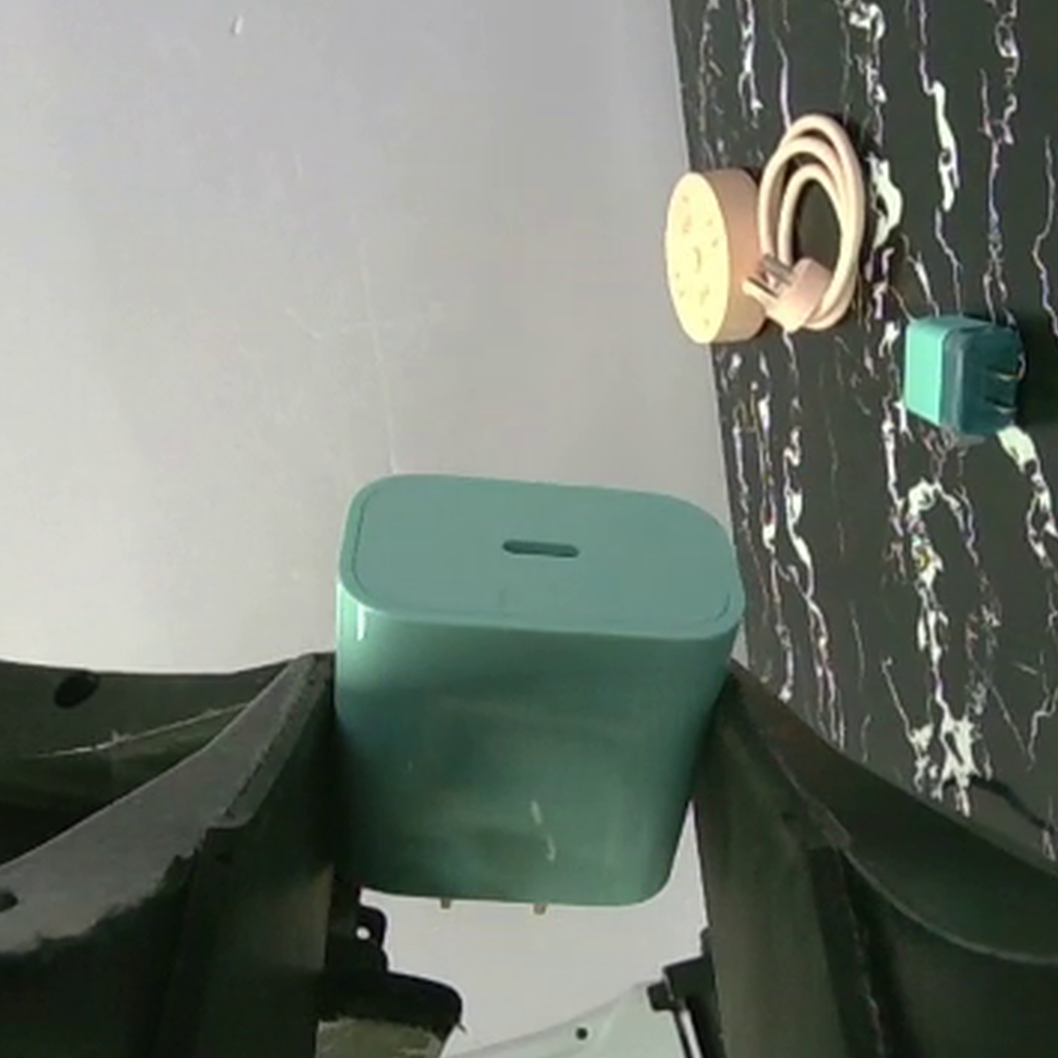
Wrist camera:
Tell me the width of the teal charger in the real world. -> 1.5 in
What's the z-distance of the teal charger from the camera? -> 4.6 in
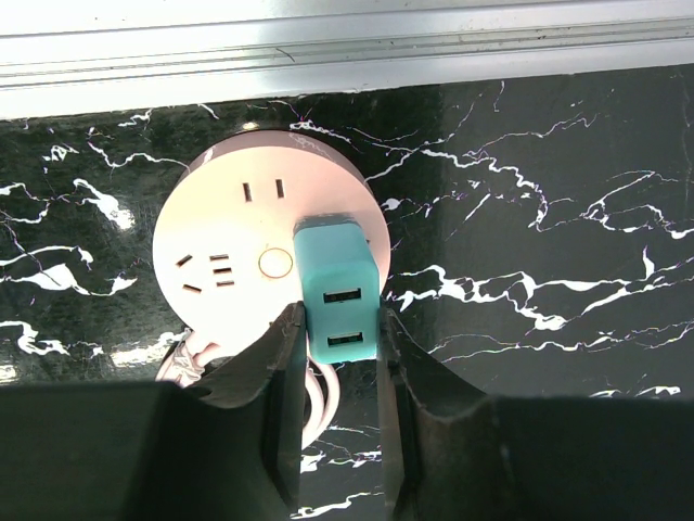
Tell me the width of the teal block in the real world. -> 1.0 in
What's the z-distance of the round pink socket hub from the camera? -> 6.7 in
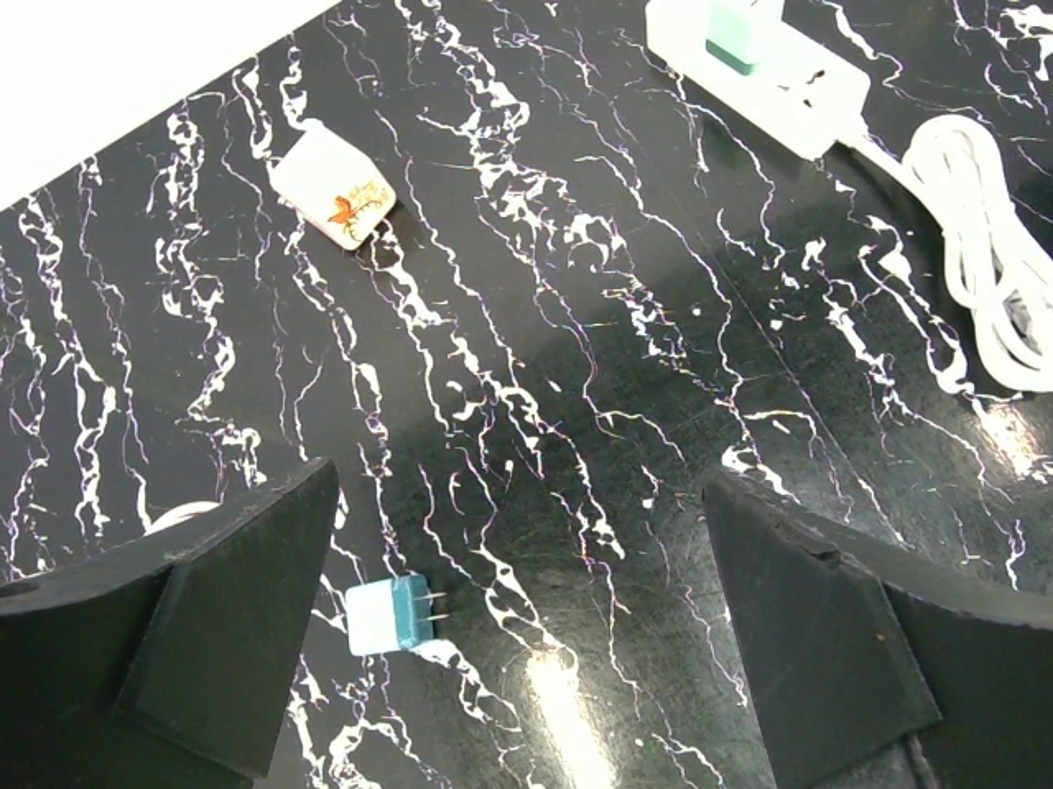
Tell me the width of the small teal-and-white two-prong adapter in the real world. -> 2.0 in
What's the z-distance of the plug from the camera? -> 15.1 in
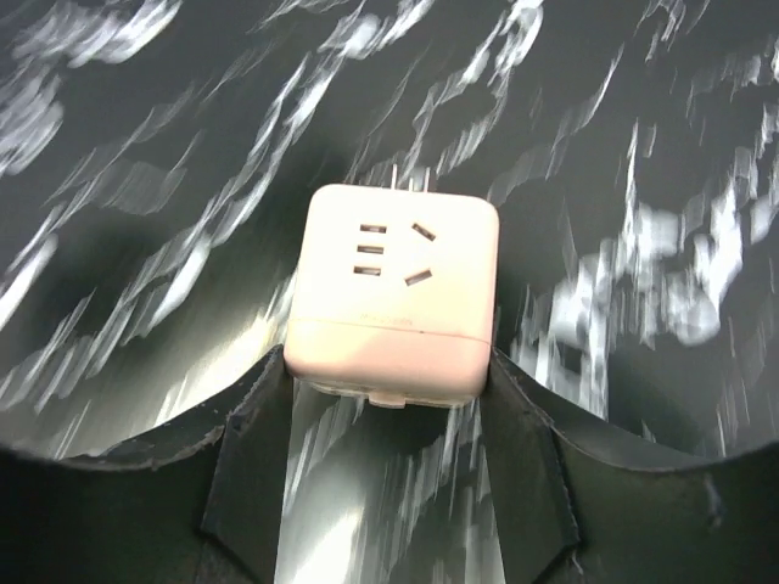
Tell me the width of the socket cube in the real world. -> 2.1 in
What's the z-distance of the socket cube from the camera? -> 5.0 in
